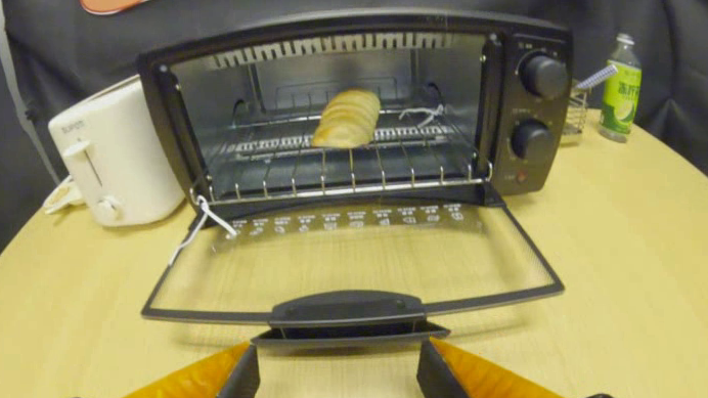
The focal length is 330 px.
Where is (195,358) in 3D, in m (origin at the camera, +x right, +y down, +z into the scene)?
(-0.106, 0.121, 0.182)

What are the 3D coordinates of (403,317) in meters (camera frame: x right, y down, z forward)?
(0.025, 0.067, 0.155)

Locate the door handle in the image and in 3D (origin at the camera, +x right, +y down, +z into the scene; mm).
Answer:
[347,309], at (-3, 64, 161)

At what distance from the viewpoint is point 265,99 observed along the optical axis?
17.08 inches

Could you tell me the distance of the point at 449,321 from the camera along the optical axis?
196 mm

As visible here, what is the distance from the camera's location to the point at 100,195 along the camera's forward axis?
26.7 centimetres

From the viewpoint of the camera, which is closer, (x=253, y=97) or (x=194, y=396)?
(x=194, y=396)

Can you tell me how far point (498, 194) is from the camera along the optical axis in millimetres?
275

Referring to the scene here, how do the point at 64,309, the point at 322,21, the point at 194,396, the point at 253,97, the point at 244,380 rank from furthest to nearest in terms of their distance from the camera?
the point at 253,97
the point at 64,309
the point at 322,21
the point at 244,380
the point at 194,396

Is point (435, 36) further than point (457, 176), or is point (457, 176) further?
point (457, 176)

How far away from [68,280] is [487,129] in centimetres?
43.8

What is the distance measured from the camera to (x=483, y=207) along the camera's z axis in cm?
28.9

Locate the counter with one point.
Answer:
(649,256)

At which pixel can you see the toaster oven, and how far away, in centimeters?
[526,106], 22.5 centimeters

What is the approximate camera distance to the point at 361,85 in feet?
1.410

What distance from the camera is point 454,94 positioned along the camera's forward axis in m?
0.300

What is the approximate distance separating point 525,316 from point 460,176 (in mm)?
144

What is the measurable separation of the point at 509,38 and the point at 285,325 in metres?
0.253

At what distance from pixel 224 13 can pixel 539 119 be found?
571mm

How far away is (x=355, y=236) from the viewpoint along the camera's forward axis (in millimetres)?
278
